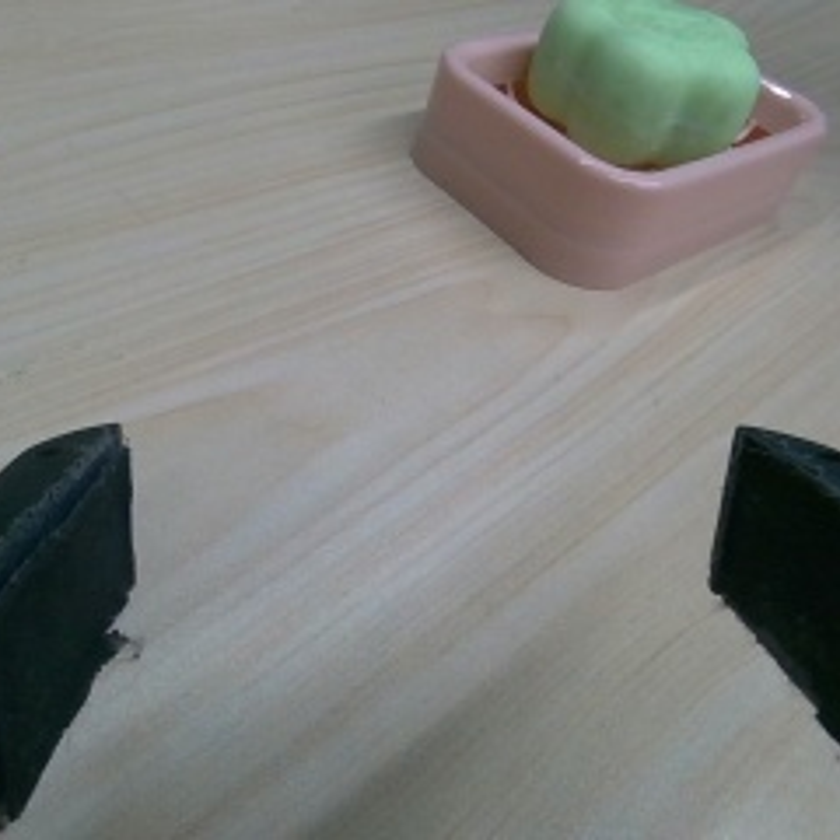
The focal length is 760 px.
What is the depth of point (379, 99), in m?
0.27
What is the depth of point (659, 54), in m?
0.21
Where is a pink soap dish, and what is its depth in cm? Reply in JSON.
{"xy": [600, 218], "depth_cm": 20.5}
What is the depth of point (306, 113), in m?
0.25
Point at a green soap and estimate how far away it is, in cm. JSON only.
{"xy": [642, 78], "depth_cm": 20.9}
